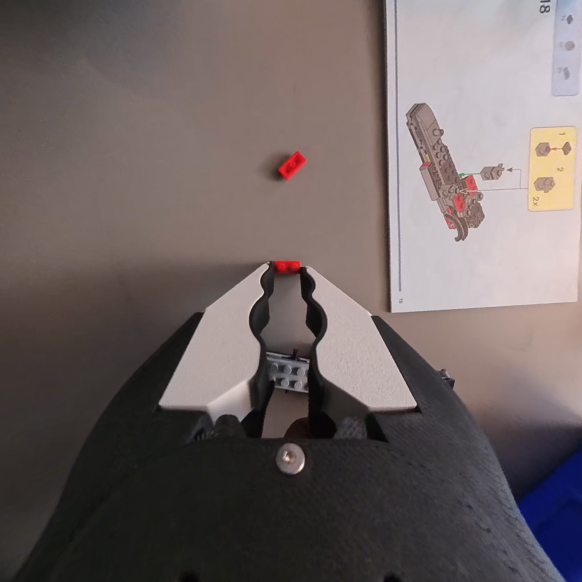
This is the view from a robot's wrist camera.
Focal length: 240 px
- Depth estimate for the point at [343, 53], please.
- about 14.8 centimeters
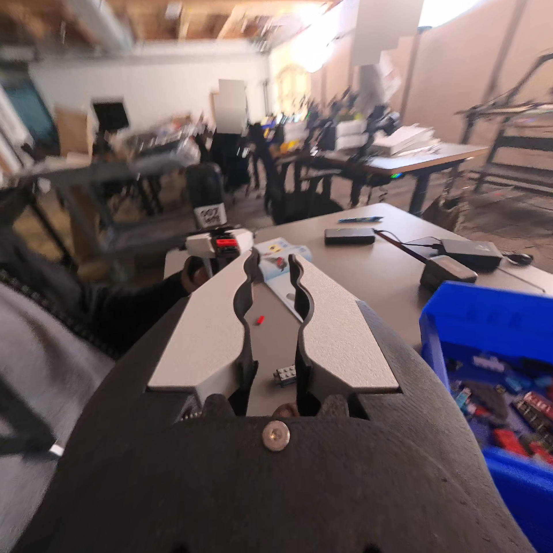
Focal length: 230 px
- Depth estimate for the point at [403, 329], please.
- about 38.7 centimeters
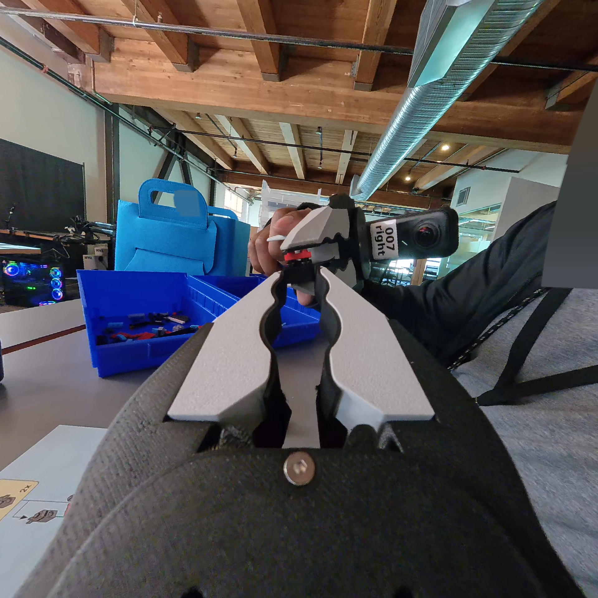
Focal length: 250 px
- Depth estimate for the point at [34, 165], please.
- about 329.2 centimeters
